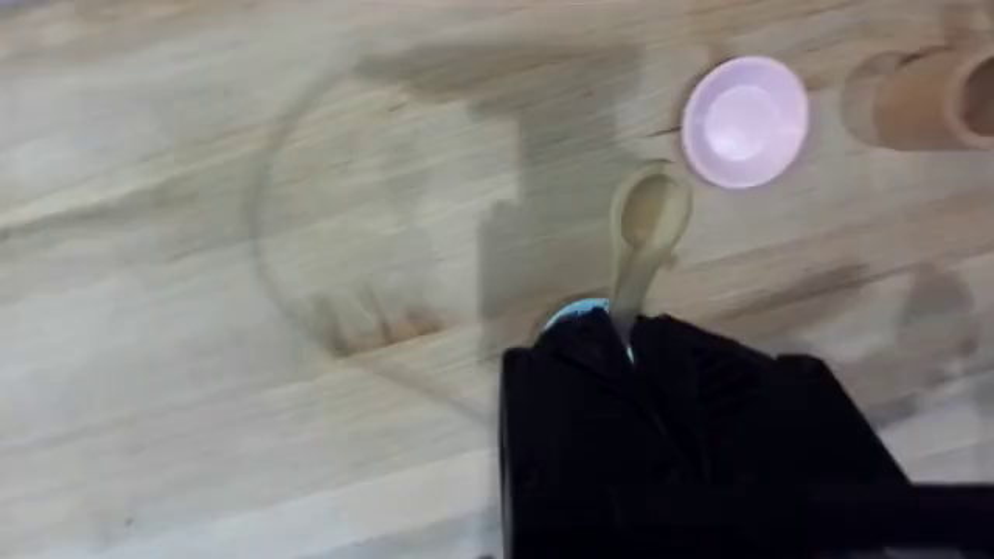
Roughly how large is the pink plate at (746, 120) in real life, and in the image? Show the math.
Real size ~ 8.1 cm
Edge pixels: (690, 95), (800, 150)
Apparent size = sqrt((800 - 690)**2 + (150 - 95)**2) = 123 px
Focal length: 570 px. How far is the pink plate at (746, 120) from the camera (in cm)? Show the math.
Distance = focal length * real size / apparent size = 570 * 8.1 / 123 = 37.5 cm
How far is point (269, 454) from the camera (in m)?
0.396
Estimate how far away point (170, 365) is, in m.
0.378
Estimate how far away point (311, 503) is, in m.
0.406
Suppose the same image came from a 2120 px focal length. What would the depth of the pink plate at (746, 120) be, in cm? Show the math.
Distance = focal length * real size / apparent size = 2120 * 8.1 / 123 = 139.6 cm
